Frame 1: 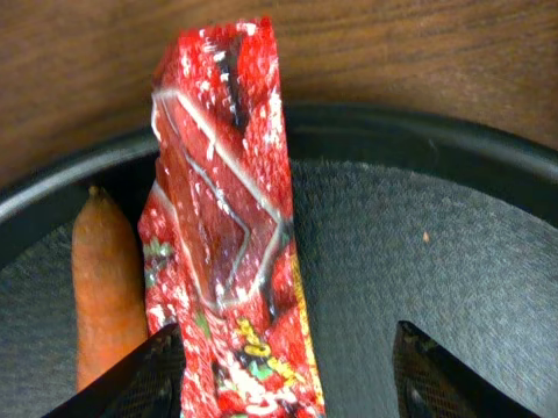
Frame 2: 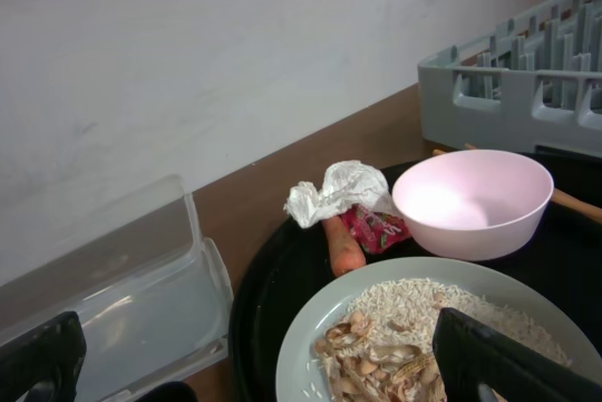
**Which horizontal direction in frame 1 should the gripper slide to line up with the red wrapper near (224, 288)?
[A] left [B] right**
[A] left

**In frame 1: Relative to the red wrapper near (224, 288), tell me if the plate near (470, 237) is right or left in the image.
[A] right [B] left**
[A] right

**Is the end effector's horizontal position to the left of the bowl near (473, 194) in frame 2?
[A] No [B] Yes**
[B] Yes

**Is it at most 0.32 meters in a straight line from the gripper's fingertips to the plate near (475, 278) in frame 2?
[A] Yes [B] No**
[A] Yes

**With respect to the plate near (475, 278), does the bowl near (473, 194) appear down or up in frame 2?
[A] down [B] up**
[B] up

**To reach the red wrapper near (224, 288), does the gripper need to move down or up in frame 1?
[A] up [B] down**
[A] up

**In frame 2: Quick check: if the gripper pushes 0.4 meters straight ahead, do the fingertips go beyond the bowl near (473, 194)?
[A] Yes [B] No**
[A] Yes

